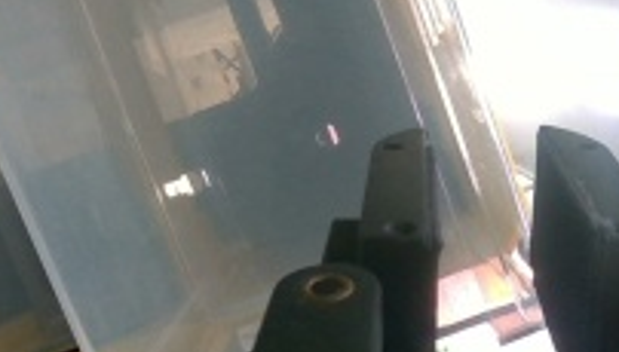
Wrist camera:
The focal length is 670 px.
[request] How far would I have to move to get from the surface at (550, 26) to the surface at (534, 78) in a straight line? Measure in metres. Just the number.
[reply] 0.20
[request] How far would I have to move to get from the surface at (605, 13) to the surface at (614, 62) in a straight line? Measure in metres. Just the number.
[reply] 0.18
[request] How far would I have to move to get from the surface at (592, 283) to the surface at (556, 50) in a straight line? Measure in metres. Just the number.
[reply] 2.43
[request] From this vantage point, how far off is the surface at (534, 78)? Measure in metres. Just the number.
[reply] 2.34
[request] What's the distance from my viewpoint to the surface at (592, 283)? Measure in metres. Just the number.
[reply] 0.07
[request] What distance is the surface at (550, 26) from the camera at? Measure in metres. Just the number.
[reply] 2.28
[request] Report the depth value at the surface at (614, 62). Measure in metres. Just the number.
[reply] 2.26
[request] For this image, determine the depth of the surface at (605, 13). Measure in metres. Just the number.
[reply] 2.23
